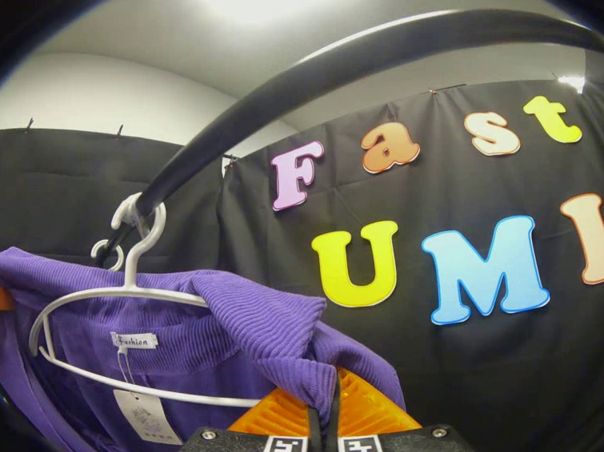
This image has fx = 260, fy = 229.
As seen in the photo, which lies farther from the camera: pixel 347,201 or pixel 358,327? Pixel 347,201.
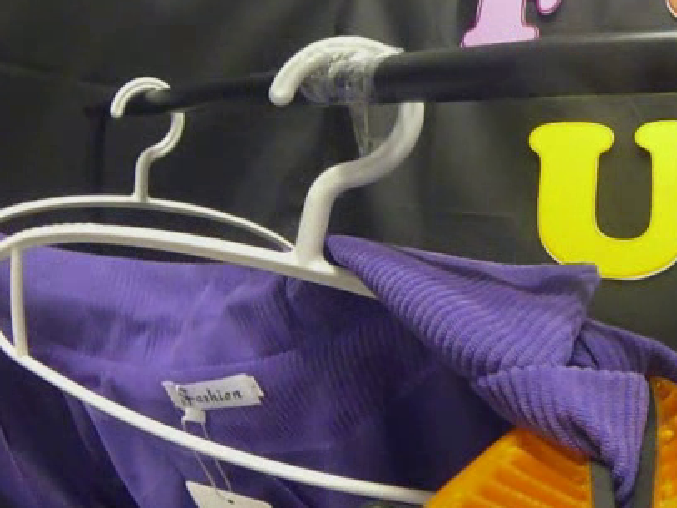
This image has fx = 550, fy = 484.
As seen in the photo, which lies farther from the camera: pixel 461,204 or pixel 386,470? Pixel 461,204.
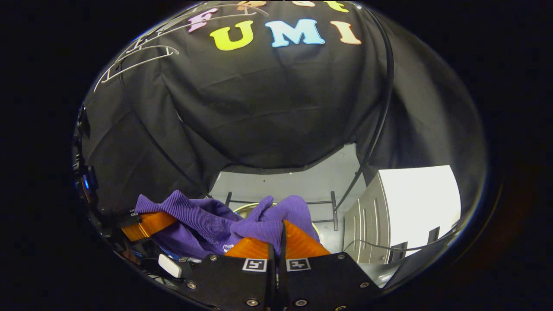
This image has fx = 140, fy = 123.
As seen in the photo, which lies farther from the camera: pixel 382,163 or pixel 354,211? Pixel 382,163.
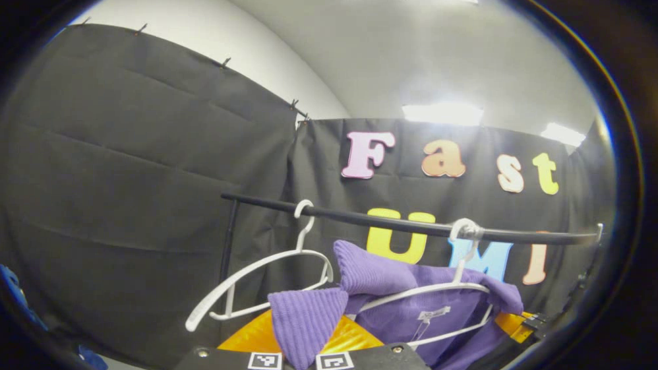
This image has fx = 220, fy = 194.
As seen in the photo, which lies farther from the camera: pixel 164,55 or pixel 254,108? Pixel 254,108.
